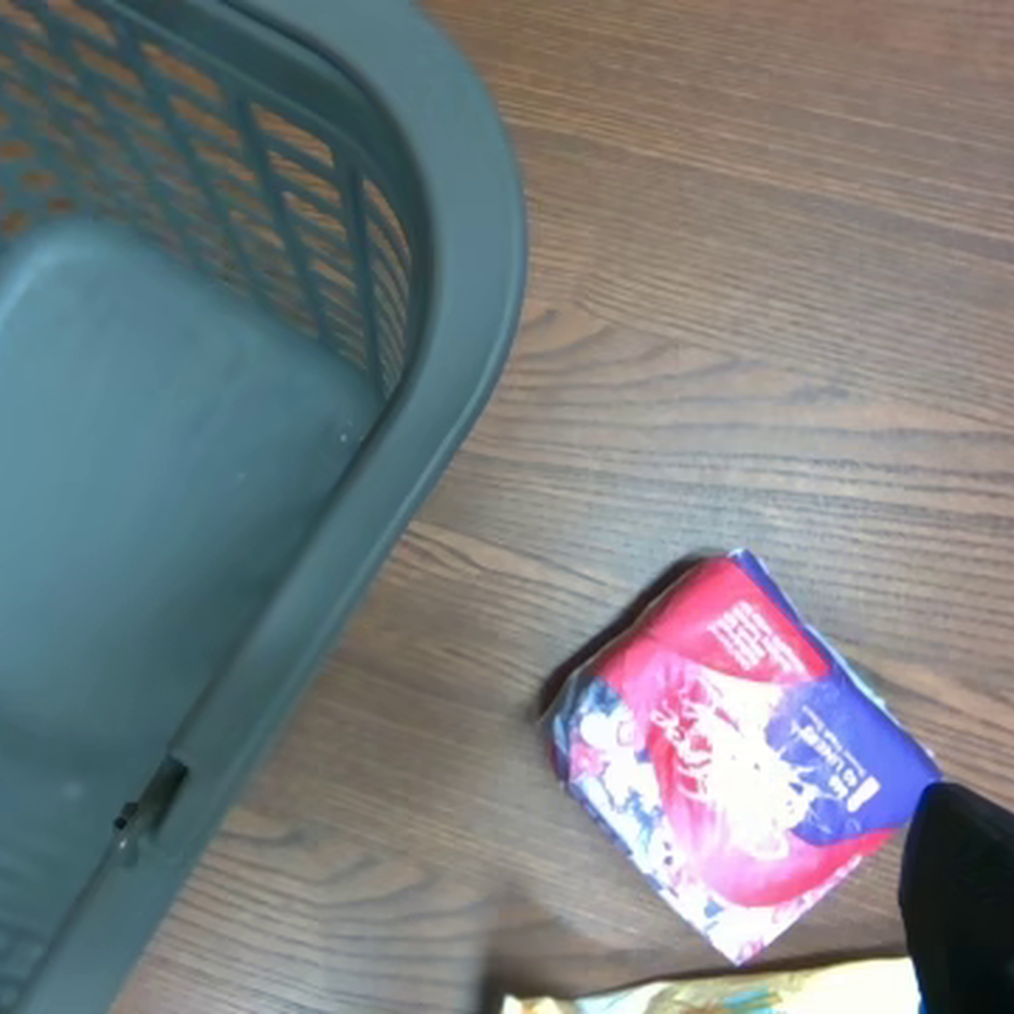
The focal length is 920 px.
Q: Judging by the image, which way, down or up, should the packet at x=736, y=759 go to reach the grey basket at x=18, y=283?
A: up
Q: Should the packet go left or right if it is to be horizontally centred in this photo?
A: left
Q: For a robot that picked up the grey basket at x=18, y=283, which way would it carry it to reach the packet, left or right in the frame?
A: right
